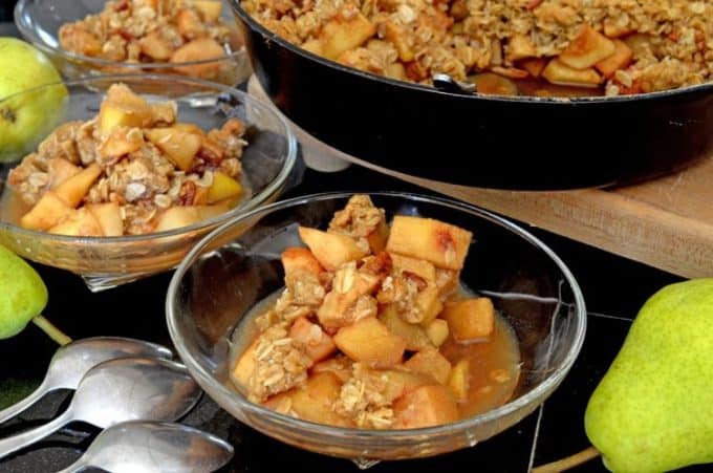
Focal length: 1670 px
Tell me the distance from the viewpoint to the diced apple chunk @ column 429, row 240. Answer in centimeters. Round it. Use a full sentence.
In this image, the depth of the diced apple chunk @ column 429, row 240 is roughly 60 cm.
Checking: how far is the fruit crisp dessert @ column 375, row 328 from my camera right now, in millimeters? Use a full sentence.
The depth of the fruit crisp dessert @ column 375, row 328 is 570 mm.
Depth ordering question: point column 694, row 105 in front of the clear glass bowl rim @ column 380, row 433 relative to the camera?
No.
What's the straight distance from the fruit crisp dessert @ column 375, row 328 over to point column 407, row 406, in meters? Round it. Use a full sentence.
The estimated distance from point column 407, row 406 to the fruit crisp dessert @ column 375, row 328 is 0.03 m.
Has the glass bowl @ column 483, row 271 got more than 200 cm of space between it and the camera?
No.
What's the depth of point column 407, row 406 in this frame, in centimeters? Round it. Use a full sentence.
In camera coordinates, point column 407, row 406 has a depth of 55 cm.
